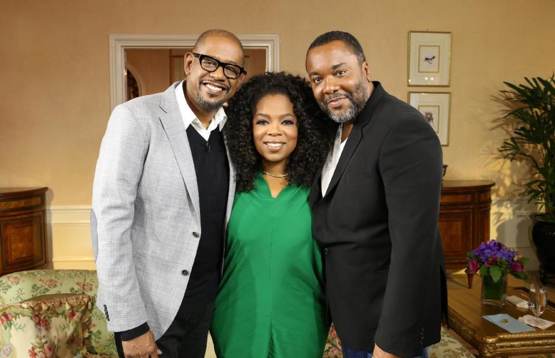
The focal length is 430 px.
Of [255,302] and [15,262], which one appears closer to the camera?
[255,302]

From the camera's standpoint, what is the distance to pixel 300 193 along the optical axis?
1.80 metres

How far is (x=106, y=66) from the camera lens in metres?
4.82

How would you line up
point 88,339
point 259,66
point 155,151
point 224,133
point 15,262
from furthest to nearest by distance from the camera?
point 259,66 → point 15,262 → point 88,339 → point 224,133 → point 155,151

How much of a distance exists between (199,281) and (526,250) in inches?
194

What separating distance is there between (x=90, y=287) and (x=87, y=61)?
10.9 feet

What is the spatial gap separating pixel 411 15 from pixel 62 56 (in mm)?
3977

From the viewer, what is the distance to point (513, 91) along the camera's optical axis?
5.09 metres

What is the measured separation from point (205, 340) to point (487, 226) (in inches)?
154

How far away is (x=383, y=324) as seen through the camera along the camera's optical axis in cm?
135

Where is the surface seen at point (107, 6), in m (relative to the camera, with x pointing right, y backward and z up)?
(-1.88, -4.75, 1.90)

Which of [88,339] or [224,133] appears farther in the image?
[88,339]

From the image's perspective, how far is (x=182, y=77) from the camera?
828 cm

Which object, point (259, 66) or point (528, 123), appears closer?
point (528, 123)

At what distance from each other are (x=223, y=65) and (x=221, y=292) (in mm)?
928

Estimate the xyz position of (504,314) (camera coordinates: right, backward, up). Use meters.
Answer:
(1.41, -2.67, -0.84)

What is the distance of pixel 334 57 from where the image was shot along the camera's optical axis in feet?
5.11

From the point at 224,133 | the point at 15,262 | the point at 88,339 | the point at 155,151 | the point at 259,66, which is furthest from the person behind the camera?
the point at 259,66

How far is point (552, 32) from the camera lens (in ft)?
16.9

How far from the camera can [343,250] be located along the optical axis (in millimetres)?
1499

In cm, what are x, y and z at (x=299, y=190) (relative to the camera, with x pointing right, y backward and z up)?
(9, -181, -5)

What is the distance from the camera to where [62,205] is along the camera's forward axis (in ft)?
16.1

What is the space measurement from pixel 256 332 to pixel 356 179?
0.80m
